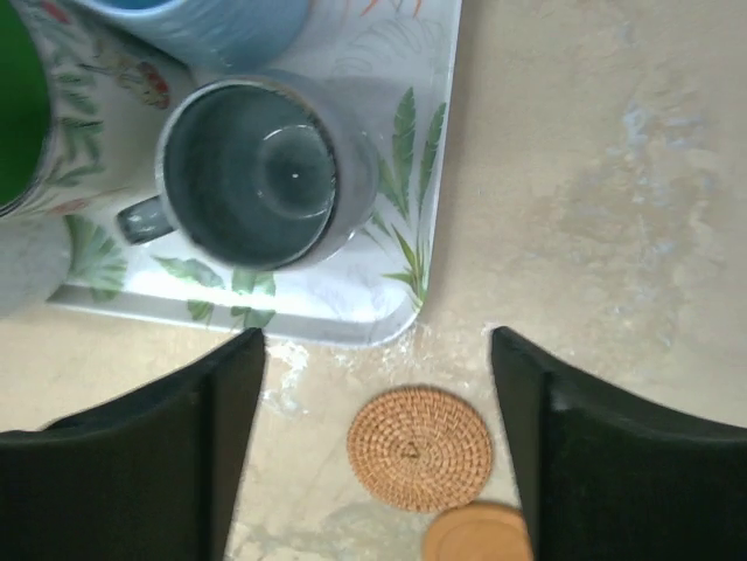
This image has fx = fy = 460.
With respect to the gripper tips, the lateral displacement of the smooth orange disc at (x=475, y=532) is 0.07 metres to the right.
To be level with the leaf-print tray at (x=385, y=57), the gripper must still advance 0.17 metres.
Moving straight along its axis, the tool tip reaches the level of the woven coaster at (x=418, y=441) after 0.03 metres.
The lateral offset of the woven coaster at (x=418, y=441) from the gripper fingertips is 0.03 metres to the right.
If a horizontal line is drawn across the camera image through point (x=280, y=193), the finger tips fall below it.
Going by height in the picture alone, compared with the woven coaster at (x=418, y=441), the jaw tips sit higher.
